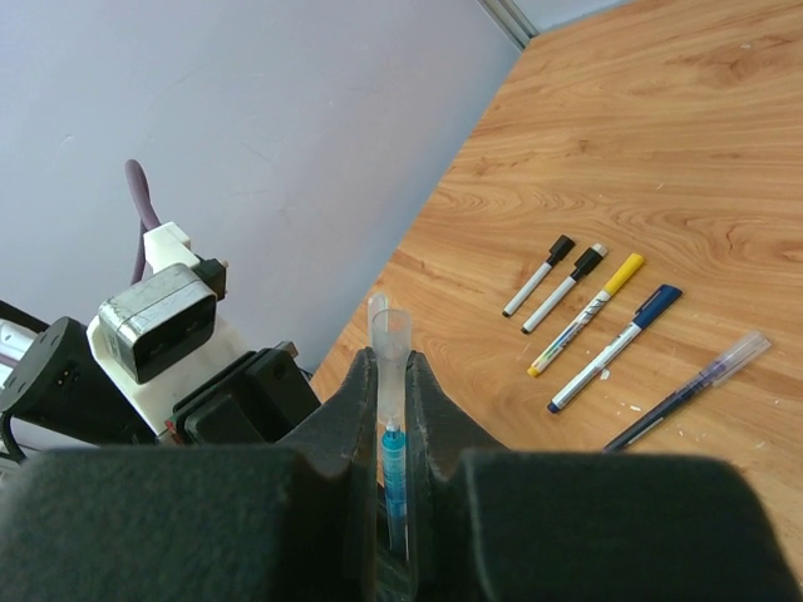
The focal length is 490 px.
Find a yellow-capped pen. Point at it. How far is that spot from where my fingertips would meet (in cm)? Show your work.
Where the fingertips would meet: at (376, 362), depth ≈ 14.9 cm
Yellow-capped pen: at (634, 262), depth ≈ 42.1 cm
Ahead = object depth - fingertip depth = 42.1 - 14.9 = 27.2 cm
Right of the fingertips ≈ 21.1 cm
Down from the fingertips ≈ -5.0 cm
Straight-line distance = √(ahead² + right² + down²) = √(27.2² + 21.1² + (-5.0)²) = 34.8 cm
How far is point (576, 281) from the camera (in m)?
0.471
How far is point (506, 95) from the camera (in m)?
0.801
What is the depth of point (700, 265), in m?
0.382
